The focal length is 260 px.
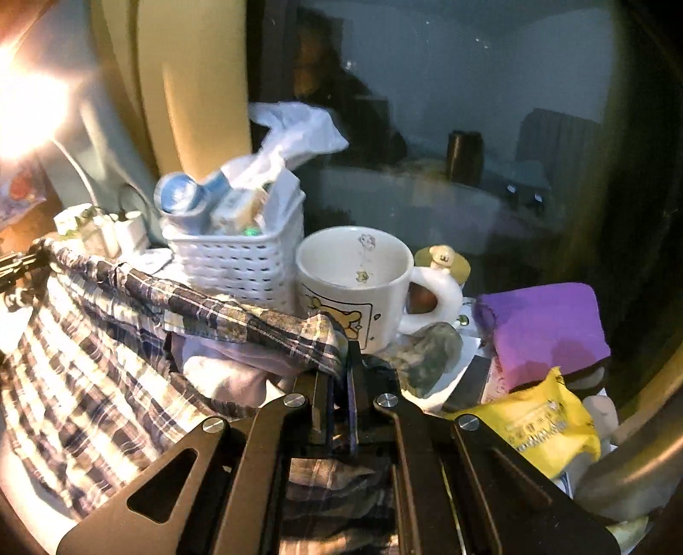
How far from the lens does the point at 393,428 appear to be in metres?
0.068

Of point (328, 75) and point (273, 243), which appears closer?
point (273, 243)

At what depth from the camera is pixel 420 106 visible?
235mm

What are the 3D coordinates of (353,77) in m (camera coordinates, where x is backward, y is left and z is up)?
(-0.219, -0.017, 0.214)

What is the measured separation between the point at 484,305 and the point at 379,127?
0.733 ft

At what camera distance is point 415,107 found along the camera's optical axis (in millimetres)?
237

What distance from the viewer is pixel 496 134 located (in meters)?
0.238

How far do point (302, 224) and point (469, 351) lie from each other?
7.15 inches

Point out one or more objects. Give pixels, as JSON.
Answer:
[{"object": "dark window", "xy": [470, 128]}, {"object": "mug", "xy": [354, 282]}, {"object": "glaring lamp", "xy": [26, 111]}, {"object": "plaid pants", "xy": [107, 376]}, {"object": "yellow packet", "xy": [551, 427]}]

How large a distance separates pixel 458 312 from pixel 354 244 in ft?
0.374

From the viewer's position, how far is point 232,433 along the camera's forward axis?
6.5 cm

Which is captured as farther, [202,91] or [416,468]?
[202,91]

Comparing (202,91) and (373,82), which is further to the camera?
(373,82)

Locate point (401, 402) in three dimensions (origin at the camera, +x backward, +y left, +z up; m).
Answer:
(-0.076, -0.021, -0.040)

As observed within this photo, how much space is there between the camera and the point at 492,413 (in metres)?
0.123

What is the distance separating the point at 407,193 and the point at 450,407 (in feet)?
0.812

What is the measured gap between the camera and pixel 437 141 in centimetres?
26.1

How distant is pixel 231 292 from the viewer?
195 millimetres
